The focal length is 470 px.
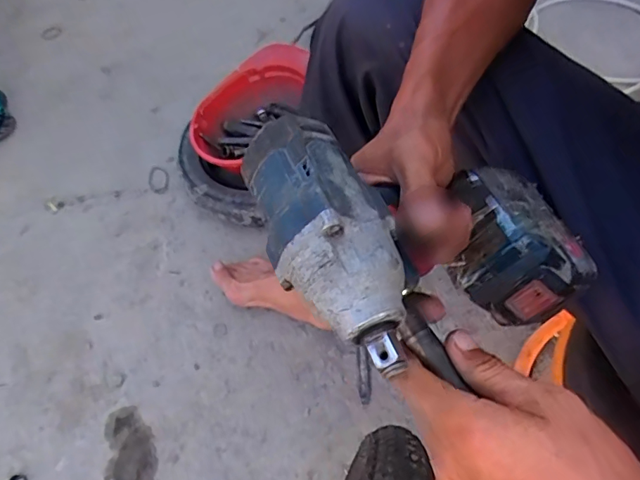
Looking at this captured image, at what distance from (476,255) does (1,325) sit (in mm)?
853

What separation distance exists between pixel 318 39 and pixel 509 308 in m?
0.339

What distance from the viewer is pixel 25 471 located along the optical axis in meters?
0.701

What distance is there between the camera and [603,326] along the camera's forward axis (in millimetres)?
398

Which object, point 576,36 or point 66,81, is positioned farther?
point 66,81

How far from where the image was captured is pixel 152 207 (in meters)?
0.934

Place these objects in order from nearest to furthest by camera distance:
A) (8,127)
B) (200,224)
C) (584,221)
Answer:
(584,221), (200,224), (8,127)

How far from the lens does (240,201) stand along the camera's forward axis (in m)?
0.824

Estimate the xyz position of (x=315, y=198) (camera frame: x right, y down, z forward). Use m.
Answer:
(-0.002, -0.019, 0.220)

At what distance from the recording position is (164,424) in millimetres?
715

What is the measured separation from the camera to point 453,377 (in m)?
0.250

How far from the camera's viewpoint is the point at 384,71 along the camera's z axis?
0.425 metres

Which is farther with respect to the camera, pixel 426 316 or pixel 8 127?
pixel 8 127

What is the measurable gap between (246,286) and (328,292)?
22.46 inches

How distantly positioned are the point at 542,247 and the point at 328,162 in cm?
16.7

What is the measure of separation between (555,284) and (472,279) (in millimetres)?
53

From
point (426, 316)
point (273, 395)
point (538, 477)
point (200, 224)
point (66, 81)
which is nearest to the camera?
point (538, 477)

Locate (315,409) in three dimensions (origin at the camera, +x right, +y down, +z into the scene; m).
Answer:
(-0.007, 0.257, 0.703)

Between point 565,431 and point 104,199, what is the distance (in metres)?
0.946

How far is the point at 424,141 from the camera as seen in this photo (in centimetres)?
27.4

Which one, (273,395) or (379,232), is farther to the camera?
(273,395)

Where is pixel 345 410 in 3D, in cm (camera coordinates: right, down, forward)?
(3.8, 25.5, 69.7)

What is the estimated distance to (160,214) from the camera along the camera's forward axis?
92.8 centimetres
